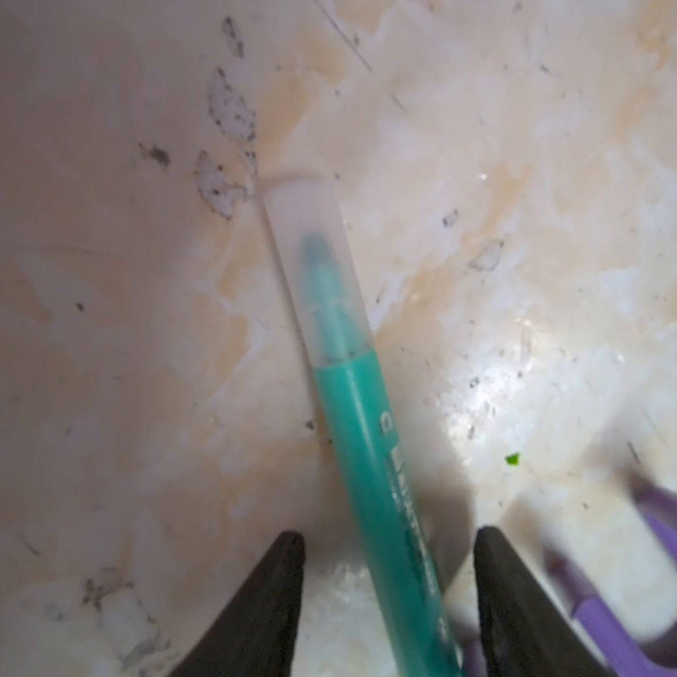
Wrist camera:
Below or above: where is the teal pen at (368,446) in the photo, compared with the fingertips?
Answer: above
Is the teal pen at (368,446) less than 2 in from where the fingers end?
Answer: yes
